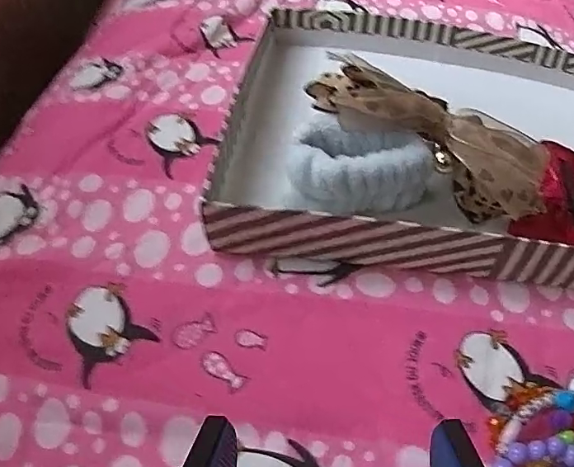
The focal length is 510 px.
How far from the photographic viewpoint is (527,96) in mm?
372

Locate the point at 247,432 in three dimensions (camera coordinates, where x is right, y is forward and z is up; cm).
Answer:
(-1.8, 20.3, -8.3)

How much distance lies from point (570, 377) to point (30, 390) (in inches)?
10.40

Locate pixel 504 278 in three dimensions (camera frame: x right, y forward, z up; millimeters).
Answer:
(114, 251, -21)

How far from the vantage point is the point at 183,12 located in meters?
0.427

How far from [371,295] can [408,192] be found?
0.060 metres

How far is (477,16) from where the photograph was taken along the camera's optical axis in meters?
0.443

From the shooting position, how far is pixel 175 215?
0.930 ft

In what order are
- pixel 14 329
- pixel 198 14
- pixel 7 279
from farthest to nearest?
pixel 198 14, pixel 7 279, pixel 14 329

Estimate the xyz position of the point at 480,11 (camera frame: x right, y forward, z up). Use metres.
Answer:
(0.184, 0.446, 0.227)

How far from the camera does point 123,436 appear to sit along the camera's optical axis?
7.87 inches

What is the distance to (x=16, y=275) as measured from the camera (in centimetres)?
25.6

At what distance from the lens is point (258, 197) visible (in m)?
0.289

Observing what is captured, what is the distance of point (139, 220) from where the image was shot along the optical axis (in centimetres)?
28.2

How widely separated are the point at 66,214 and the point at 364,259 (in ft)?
0.572

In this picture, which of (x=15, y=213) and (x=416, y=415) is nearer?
(x=416, y=415)

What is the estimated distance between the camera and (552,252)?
227mm

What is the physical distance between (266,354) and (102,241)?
0.378 ft

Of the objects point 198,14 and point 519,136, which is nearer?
point 519,136

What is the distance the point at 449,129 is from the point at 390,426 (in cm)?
14.6

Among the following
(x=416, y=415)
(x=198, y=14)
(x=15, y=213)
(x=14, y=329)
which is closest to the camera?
(x=416, y=415)

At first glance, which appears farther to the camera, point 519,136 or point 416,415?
point 519,136

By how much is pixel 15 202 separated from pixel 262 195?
157mm
